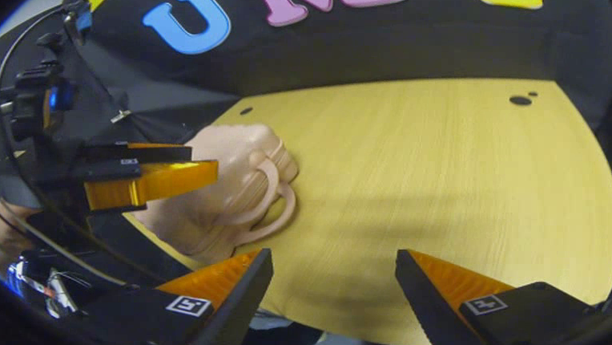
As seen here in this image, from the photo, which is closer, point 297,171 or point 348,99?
point 297,171

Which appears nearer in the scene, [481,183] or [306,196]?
[481,183]

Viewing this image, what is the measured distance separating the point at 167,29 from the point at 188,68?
24.2 centimetres

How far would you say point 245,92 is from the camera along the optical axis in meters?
0.901

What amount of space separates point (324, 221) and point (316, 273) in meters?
0.101

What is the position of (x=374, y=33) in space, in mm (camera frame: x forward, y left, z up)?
(513, -170, 416)

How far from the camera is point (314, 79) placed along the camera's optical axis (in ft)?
2.455

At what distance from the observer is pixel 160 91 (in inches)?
29.97

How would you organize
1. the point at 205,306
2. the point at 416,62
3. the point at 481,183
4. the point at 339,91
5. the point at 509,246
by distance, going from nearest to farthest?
1. the point at 205,306
2. the point at 509,246
3. the point at 481,183
4. the point at 416,62
5. the point at 339,91

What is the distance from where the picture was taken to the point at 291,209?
0.383 meters

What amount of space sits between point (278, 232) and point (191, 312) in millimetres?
333

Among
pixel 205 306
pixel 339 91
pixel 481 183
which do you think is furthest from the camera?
pixel 339 91

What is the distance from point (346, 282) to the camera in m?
0.285

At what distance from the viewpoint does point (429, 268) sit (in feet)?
0.364

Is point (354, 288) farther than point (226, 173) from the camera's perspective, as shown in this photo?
No

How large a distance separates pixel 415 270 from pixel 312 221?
0.276m

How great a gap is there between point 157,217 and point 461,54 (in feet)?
2.541

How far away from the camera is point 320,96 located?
2.376ft

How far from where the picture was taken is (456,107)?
1.516ft

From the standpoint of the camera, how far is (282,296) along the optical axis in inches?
11.97

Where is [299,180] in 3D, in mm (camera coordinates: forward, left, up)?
(475, 12, -17)

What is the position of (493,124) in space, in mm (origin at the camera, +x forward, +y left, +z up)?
(380, -390, 116)

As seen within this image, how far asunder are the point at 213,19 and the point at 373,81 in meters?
0.577
